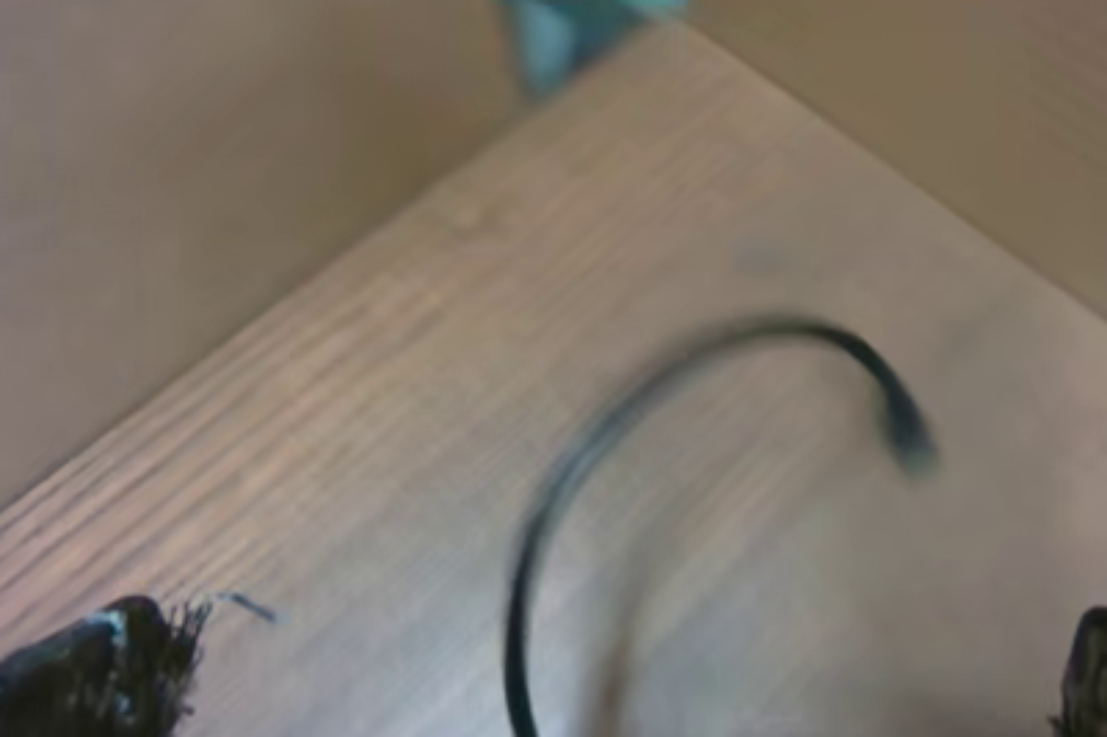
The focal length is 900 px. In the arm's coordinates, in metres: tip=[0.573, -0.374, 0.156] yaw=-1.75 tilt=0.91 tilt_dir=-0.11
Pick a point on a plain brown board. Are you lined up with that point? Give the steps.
Plain brown board: pixel (136, 59)
Where the gripper would land, going straight down: (694, 728)
Error right in the picture: about -0.134 m
Error up in the picture: about 0.150 m
Picture right, in the arm's axes = (cos(yaw), sin(yaw)) = (cos(-1.75), sin(-1.75)) = (-0.178, -0.984)
Picture up, in the arm's axes = (-sin(yaw), cos(yaw)) = (0.984, -0.178)
Move = error right * picture right + error up * picture up = -0.134 * (-0.178, -0.984) + 0.150 * (0.984, -0.178) = (0.171, 0.105) m
Goal = tip + move = (0.573, -0.374) + (0.171, 0.105) = (0.744, -0.269) m
Distance to move = sqrt(0.171^2 + 0.105^2) = 0.201 m
Lined up (within 0.02 m)? 0.201 >= 0.02, so no
